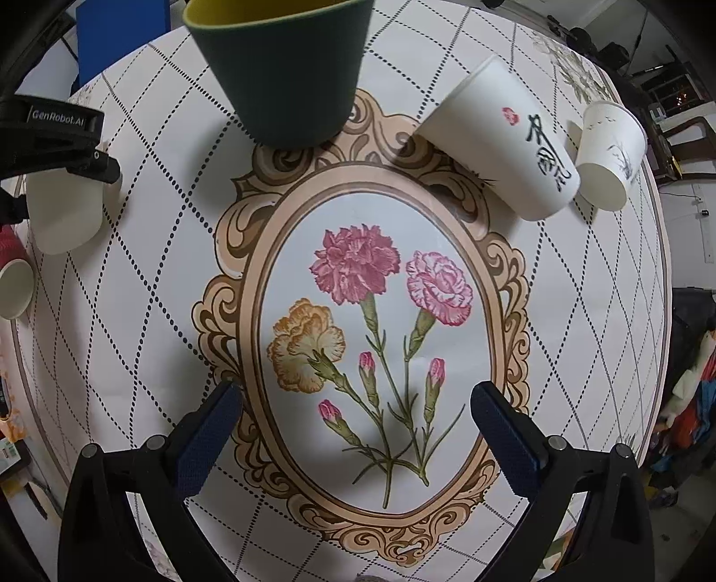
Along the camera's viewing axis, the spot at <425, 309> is 156 mm out.
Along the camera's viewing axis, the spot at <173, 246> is 141 mm out.
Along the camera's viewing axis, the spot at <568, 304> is 163 mm out.
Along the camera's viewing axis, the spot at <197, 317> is 147 mm out.
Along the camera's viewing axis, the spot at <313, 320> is 153 mm out.
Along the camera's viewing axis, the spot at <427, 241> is 155 mm out.
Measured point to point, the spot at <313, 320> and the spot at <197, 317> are 72 mm apart.
